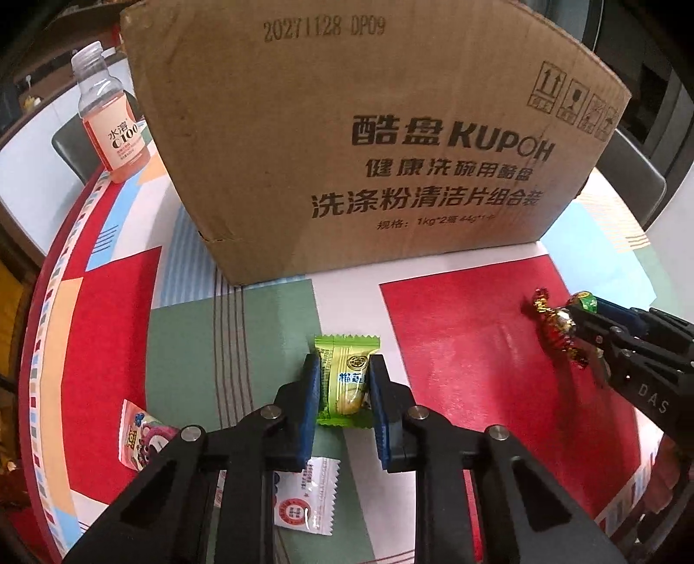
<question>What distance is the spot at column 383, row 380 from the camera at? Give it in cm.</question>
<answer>10 cm</answer>
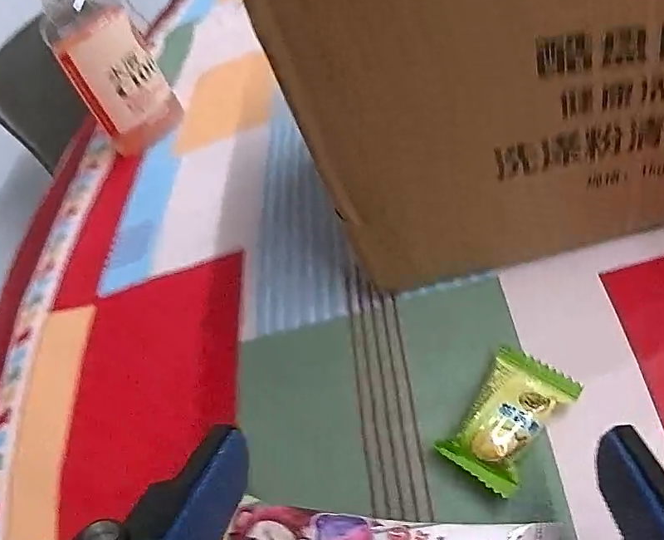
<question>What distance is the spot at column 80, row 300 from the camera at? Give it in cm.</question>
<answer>28 cm</answer>
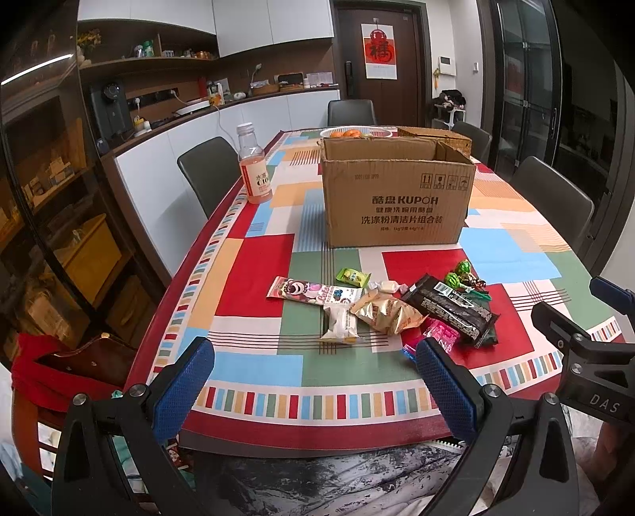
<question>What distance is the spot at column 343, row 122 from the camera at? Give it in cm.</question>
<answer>164 cm</answer>
